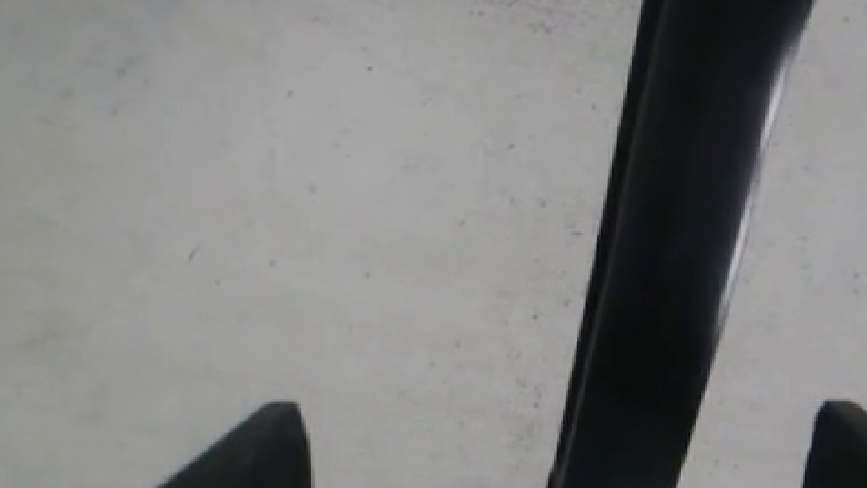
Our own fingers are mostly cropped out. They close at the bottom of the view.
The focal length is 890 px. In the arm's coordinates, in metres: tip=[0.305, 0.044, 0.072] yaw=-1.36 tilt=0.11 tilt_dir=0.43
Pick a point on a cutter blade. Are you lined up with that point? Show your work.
Cutter blade: pixel (687, 192)
Going straight down, the gripper lands at: (562, 426)
Error right in the image: about 0.016 m
Error up in the image: about 0.036 m
Image right, in the arm's axes = (cos(yaw), sin(yaw)) = (cos(-1.36), sin(-1.36)) = (0.209, -0.978)
Image up, in the arm's axes = (-sin(yaw), cos(yaw)) = (0.978, 0.209)
Move = error right * image right + error up * image up = 0.016 * (0.209, -0.978) + 0.036 * (0.978, 0.209) = (0.039, -0.008) m
New position = tip + move = (0.305, 0.044) + (0.039, -0.008) = (0.344, 0.036) m
Distance to move = sqrt(0.039^2 + (-0.008)^2) = 0.040 m
Lined up (within 0.02 m)? 0.040 >= 0.02, so no
